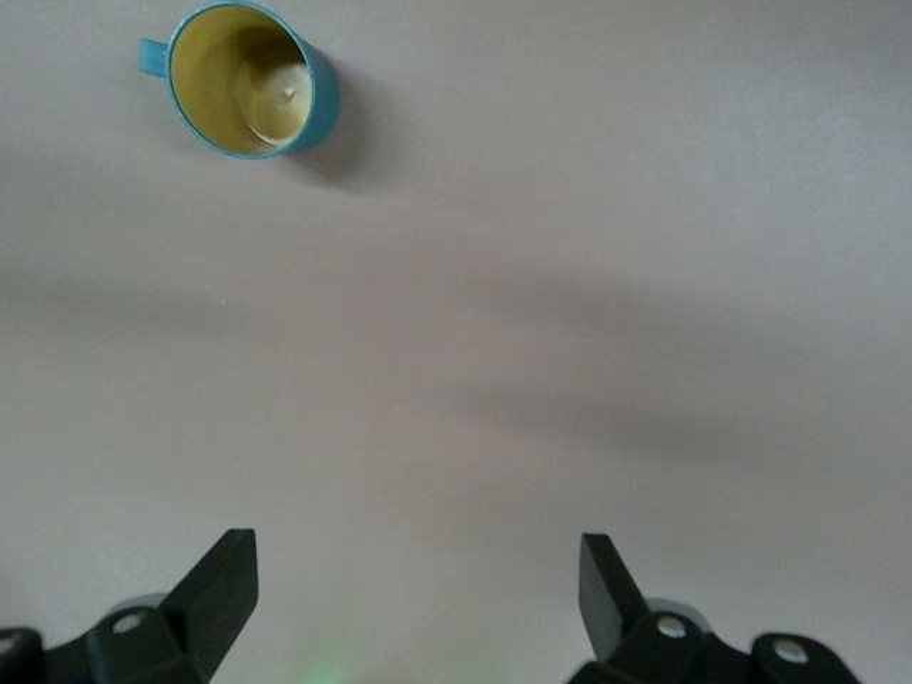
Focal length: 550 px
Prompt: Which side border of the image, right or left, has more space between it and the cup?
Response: Right

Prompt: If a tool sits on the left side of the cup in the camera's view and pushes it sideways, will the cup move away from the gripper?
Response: No

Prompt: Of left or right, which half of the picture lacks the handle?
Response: Right

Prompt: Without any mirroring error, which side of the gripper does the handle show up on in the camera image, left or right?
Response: Left

